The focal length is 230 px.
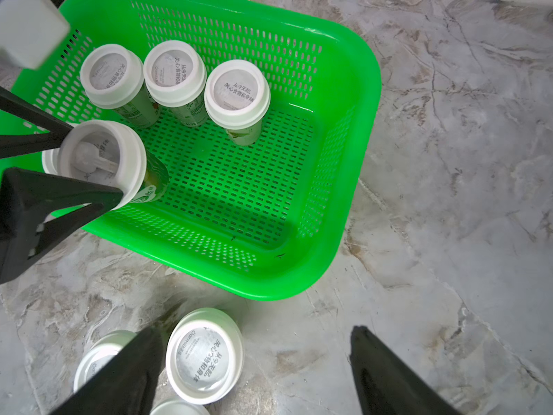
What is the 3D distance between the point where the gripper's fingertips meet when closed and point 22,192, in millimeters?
127

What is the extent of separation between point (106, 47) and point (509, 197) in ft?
1.68

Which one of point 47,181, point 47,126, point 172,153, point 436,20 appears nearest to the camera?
point 47,181

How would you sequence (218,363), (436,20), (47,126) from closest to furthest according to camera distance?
(47,126), (218,363), (436,20)

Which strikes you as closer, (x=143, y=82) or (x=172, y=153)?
(x=143, y=82)

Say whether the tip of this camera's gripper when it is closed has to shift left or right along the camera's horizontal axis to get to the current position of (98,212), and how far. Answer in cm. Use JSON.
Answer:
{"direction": "left", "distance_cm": 12.1}

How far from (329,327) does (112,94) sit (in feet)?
1.15

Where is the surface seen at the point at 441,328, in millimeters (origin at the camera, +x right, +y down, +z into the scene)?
(184, 127, 281)

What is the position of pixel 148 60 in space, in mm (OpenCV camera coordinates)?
(-144, -153, 246)

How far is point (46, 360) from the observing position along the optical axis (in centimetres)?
26.8

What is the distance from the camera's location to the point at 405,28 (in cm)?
35.9

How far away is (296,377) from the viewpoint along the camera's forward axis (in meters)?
0.27

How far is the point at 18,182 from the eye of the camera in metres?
0.10

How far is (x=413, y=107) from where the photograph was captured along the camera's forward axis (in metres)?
0.34

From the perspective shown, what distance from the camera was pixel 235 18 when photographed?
25.6 cm

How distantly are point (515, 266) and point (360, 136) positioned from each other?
245 millimetres

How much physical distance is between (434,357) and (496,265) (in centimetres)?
12.4

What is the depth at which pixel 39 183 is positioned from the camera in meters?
0.11

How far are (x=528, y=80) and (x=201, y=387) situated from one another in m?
0.52

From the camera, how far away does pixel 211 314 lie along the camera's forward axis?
213 mm

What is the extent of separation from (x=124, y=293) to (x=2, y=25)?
285 mm

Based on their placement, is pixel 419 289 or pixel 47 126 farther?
pixel 419 289

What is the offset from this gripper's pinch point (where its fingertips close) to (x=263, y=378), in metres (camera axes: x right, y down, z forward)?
(-0.009, 0.134, 0.173)

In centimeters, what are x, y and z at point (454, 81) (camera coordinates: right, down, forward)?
(24.2, -16.1, 34.2)

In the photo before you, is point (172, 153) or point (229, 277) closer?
point (229, 277)

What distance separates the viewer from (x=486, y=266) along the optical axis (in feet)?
0.97

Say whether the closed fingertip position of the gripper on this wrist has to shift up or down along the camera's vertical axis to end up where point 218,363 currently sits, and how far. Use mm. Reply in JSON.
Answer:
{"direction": "down", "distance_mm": 83}
